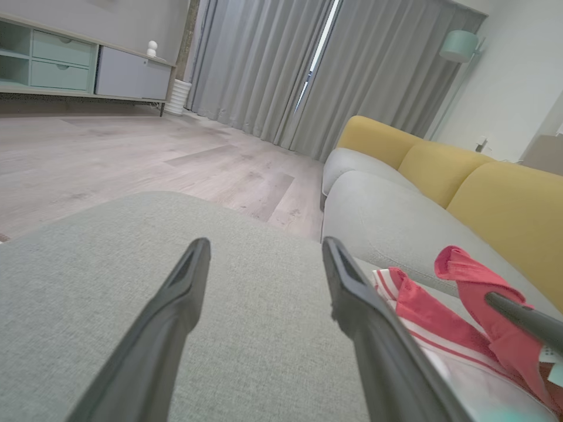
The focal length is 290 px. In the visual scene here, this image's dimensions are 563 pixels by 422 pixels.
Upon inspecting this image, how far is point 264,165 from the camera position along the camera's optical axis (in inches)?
97.61

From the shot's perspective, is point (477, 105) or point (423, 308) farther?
point (477, 105)

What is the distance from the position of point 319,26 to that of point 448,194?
263.1 centimetres

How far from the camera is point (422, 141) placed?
101.40 inches

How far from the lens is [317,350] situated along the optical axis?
9.67 inches

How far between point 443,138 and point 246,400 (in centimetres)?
323.9

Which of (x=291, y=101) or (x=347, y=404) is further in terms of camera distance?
(x=291, y=101)

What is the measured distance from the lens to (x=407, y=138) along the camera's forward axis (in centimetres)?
268.8

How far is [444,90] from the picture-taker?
333.6 cm

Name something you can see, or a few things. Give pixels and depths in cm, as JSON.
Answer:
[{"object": "yellow backrest", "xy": [533, 217], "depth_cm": 100.8}]

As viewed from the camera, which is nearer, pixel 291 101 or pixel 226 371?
pixel 226 371

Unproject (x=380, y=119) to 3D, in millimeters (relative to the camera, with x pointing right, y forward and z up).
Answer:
(1161, 3504, 1086)

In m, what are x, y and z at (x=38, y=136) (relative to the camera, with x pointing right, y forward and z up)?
(-1.209, 1.333, 0.372)

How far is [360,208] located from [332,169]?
1042 millimetres

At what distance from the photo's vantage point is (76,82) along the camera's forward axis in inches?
66.65

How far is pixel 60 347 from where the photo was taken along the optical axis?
17.2 cm

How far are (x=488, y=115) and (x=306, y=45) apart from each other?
82.19 inches

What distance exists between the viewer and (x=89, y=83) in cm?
179.8
